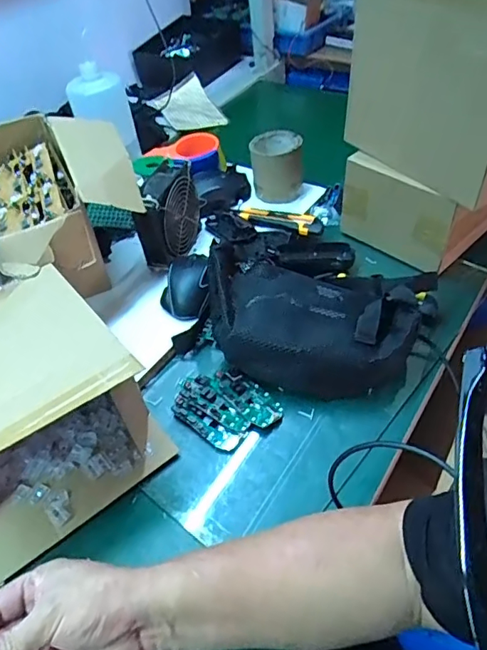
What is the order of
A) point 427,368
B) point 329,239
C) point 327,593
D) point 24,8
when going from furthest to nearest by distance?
1. point 24,8
2. point 329,239
3. point 427,368
4. point 327,593

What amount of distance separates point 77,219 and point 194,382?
0.235m

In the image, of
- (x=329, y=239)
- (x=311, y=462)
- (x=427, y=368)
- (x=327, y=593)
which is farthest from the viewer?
(x=329, y=239)

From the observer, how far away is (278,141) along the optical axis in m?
0.828

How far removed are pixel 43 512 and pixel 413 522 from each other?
352mm

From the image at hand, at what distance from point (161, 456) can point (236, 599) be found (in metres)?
0.195

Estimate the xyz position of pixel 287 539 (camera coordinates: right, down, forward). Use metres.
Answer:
(0.036, 0.174, 0.413)

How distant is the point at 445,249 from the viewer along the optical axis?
2.227ft

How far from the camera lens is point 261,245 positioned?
2.429 ft

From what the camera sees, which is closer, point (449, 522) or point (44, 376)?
point (449, 522)

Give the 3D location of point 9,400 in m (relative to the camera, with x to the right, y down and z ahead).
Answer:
(-0.213, 0.068, 0.462)

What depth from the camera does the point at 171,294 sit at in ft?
2.216

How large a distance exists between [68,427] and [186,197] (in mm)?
368

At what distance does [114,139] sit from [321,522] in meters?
0.540

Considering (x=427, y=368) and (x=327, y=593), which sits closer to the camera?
(x=327, y=593)

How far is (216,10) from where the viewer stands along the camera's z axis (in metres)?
1.432

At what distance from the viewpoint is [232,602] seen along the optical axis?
382 mm

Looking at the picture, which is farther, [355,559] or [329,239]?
[329,239]

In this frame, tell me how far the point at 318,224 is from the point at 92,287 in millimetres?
346

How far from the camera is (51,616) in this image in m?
0.354

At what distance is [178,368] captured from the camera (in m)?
0.632

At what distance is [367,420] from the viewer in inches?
21.96

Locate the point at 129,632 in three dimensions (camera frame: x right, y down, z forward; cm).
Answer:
(-8.2, 22.2, 36.8)
